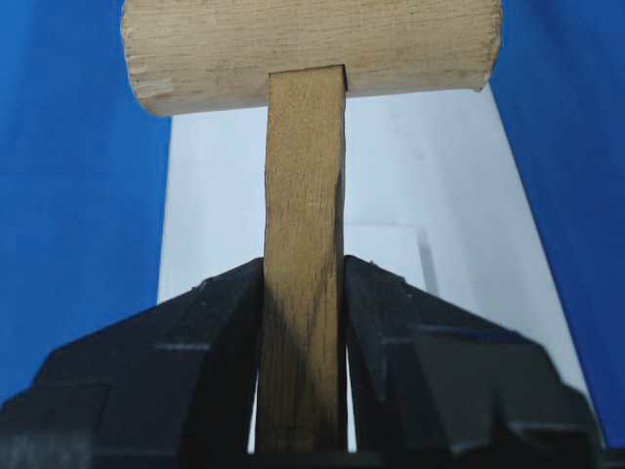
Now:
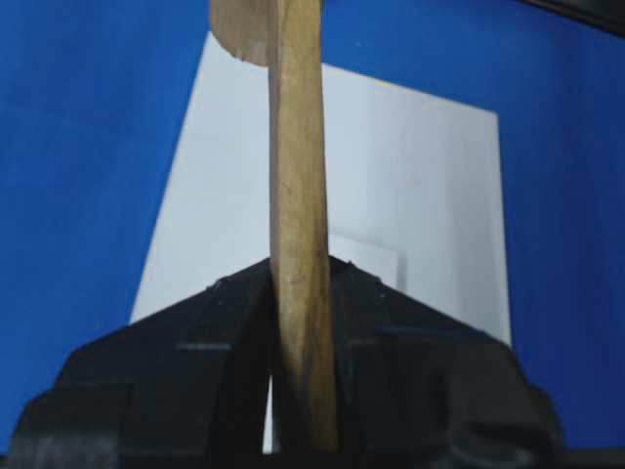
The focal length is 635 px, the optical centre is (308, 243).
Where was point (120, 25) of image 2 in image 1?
[112, 86]
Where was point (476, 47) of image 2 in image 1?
hidden
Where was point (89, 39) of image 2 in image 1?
[84, 105]
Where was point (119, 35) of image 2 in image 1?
[113, 95]
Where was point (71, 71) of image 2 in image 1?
[72, 138]
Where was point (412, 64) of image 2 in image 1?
hidden
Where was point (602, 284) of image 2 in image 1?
out of view
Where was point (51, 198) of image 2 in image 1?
[71, 260]
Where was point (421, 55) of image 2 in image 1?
hidden
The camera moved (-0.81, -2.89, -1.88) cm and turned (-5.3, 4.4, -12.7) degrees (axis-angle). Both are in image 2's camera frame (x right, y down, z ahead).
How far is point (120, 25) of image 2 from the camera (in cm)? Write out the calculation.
Match in image 1: (112, 86)
Lens distortion: small
Without the rotation = (112, 86) rotated by (5.3, -4.4, 12.7) degrees = (99, -30)
Shift in y = -30 − 25 = -55 px
Pixels from centre = -30 − 243 = -273 px
Depth = (focal length × move down − pixels from centre × move ahead) ÷ shift = (635 × (-2.89) − (-273) × (-1.88)) ÷ (-55) = (-1835.15 − 513.24) ÷ (-55) = -2348.39 ÷ (-55) = 42.7 cm
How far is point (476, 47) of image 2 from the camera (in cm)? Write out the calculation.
Match in image 1: hidden, so can't triangulate
Depth by eye ≈ 50.7 cm
